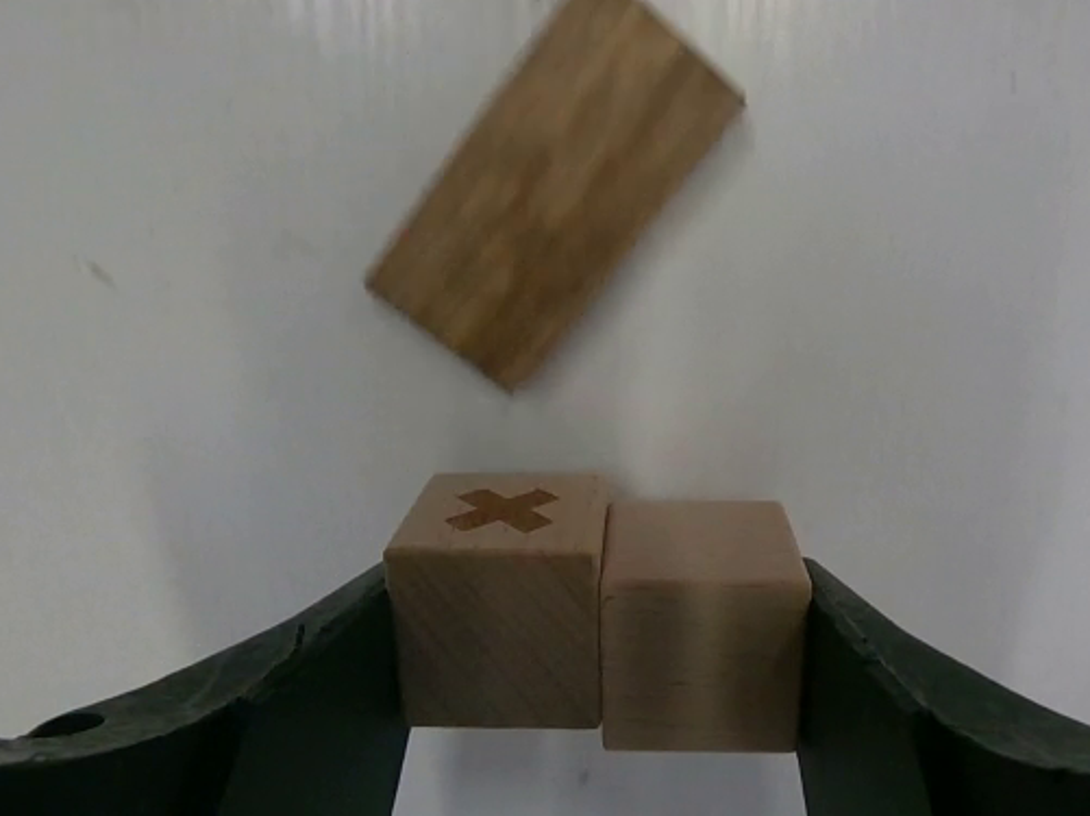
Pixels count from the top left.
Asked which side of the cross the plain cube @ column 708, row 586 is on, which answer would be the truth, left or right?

right

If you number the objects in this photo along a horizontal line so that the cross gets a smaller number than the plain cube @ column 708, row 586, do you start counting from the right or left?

left

